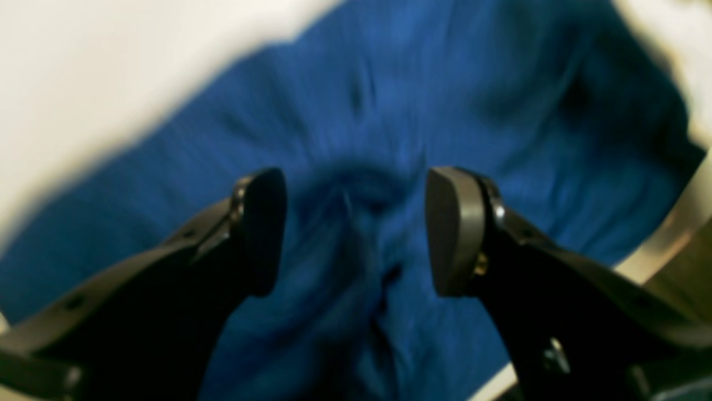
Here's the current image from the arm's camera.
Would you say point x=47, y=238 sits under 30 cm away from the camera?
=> yes
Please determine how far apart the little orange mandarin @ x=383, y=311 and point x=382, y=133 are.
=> This photo doesn't show any little orange mandarin.
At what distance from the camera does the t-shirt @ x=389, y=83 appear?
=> roughly 18.0 cm
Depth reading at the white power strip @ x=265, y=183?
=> I'd need a view that shows the white power strip, and this one doesn't.
